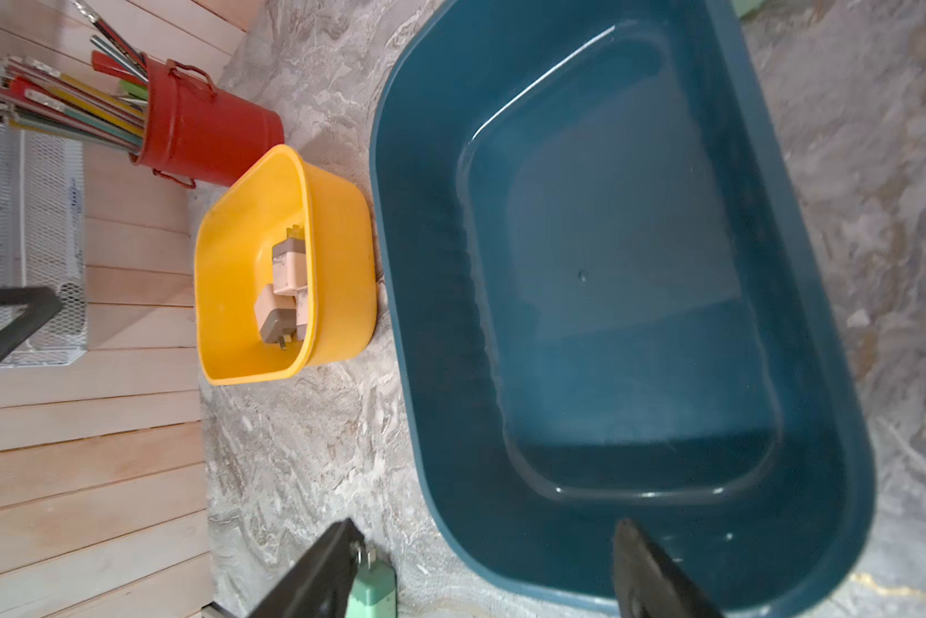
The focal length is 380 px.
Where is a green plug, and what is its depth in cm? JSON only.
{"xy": [371, 603], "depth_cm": 28.2}
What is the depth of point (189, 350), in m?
0.628
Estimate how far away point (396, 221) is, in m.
0.211
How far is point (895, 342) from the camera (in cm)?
13.3
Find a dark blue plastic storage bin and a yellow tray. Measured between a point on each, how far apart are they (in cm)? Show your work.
Dark blue plastic storage bin: at (624, 370), depth ≈ 19.0 cm
Yellow tray: at (285, 193), depth ≈ 34.5 cm
Offset across the image ≈ 28.9 cm
Depth offset = 34.5 - 19.0 = 15.5 cm
Straight-line distance = √(offset across the image² + depth offset²) = √(28.9² + 15.5²) = 32.8 cm
